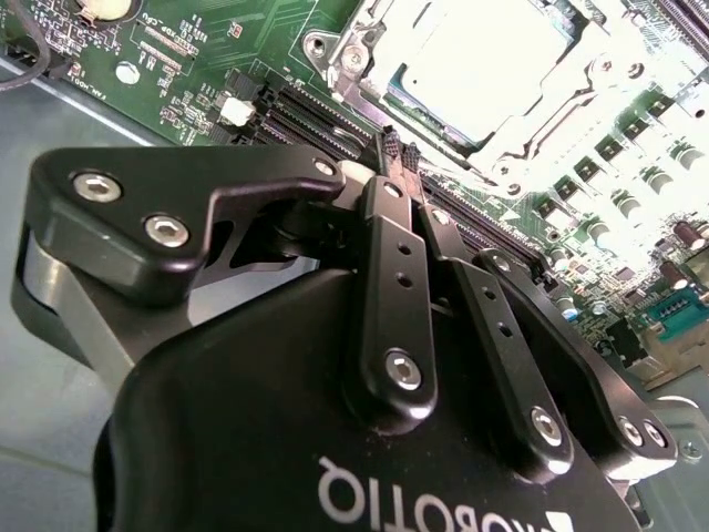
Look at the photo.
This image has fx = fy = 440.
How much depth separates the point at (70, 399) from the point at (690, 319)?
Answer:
0.108 meters
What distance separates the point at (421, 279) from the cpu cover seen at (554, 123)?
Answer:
0.100 meters
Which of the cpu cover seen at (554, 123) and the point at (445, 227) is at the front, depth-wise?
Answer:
the point at (445, 227)
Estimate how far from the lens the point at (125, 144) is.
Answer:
0.162 meters
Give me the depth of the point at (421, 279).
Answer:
0.096 meters
